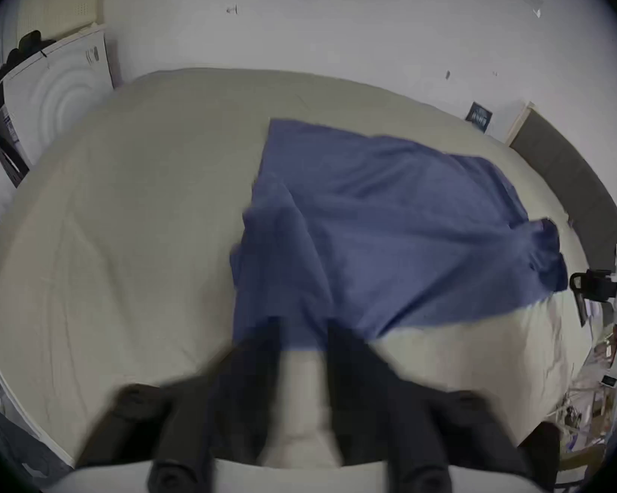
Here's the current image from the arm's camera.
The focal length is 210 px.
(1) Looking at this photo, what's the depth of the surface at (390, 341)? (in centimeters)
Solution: 18.5 cm.
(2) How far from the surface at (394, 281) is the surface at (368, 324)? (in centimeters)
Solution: 5.4 cm.
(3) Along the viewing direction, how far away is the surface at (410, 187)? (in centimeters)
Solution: 29.5 cm.
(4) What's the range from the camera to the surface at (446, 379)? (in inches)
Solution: 6.5 in.
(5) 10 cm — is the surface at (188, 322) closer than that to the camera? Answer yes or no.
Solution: No.
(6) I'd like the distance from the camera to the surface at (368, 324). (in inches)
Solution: 7.3 in.
